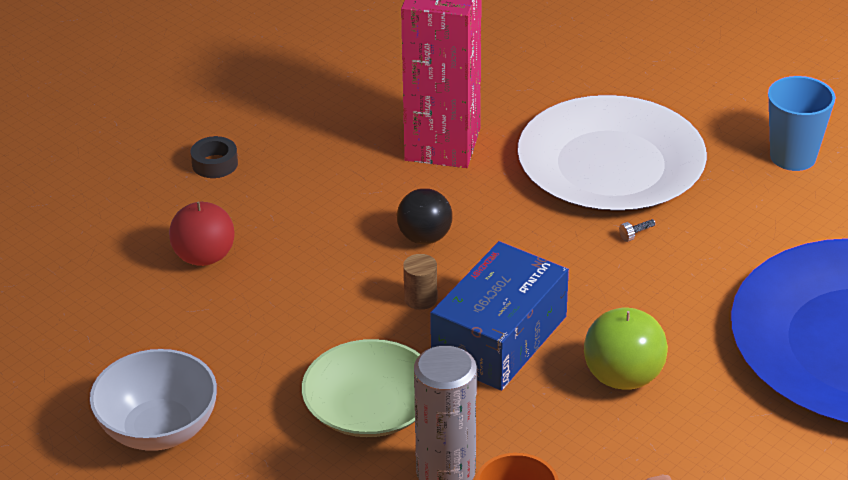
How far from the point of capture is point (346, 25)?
2.279 meters

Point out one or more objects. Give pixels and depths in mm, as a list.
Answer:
- cylinder (420, 281): 1872 mm

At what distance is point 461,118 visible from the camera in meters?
2.025

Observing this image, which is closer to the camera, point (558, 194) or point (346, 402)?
point (346, 402)

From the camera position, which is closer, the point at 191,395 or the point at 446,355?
the point at 446,355

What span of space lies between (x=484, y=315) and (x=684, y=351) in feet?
0.661

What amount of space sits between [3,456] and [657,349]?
60.0 cm

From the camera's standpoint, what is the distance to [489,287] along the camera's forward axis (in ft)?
5.987

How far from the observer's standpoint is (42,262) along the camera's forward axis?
195.7cm

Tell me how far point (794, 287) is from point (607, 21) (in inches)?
19.96

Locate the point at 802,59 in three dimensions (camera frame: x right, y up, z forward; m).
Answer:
(0.432, 0.206, 2.214)

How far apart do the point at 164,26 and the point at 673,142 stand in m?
0.625

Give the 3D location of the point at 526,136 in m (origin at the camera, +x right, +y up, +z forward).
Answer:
(0.110, 0.111, 2.077)

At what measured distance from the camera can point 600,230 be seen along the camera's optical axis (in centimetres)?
198.5

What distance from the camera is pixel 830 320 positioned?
187.0 centimetres

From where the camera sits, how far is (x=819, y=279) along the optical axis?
1.909m

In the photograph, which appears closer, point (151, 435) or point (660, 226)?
point (151, 435)

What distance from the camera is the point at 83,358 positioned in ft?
6.065
